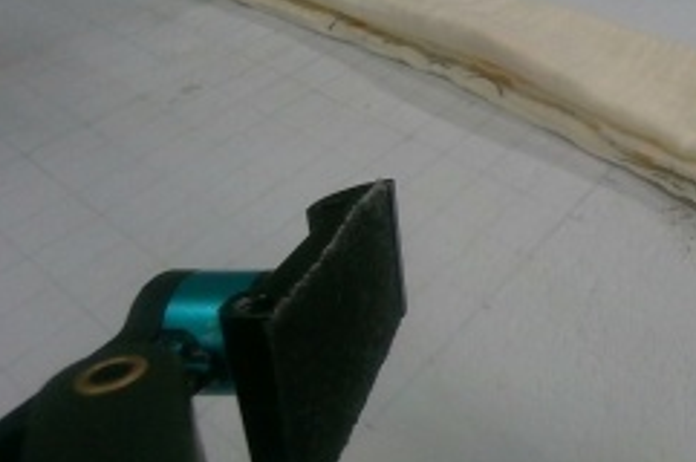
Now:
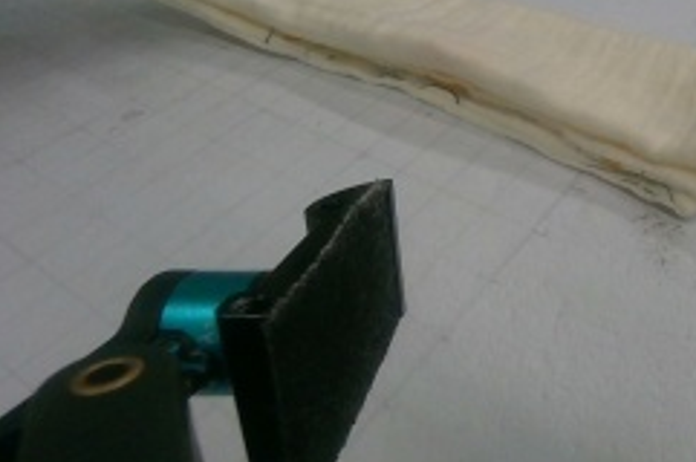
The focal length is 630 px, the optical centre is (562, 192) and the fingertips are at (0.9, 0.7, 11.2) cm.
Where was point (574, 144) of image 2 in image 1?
[608, 138]
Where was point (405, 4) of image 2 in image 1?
out of view
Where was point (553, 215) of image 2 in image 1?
[586, 202]
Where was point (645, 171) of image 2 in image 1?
[674, 166]
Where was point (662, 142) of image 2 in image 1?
[692, 140]
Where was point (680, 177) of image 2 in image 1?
out of view
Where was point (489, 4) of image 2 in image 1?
[537, 4]
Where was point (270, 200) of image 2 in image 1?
[320, 175]
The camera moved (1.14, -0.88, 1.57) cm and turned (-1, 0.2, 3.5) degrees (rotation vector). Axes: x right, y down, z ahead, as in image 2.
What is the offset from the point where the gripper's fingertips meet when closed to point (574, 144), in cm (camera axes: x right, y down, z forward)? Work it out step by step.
Same point in image 1: (608, 138)
Lens distortion: small
With the camera's turn undone = (608, 138) rotated by (1, -0.2, -3.5) degrees = (602, 124)
Parallax in x = 602 - 574 = 28 px
Pixels from centre = 602 - 562 = 40 px
Depth = (focal length * move right - pixels from centre * move ahead) / parallax = (630 * 1.14 - 40 * 1.57) / 28 = (718.2 - 62.8) / 28 = 655.4 / 28 = 23.4 cm
Right of the camera = (x - centre x) * depth / focal length = (574 - 562) * 23.4 / 630 = 0.4 cm
Down from the camera = (y - centre y) * depth / focal length = (144 - 192) * 23.4 / 630 = -1.8 cm
Offset = (right, down, depth) - fingertips = (0.4, -1.8, 23.4) - (0.9, 0.7, 11.2) = (-0.5, -2.5, 12.2) cm
Would the fingertips close on that exact spot? no
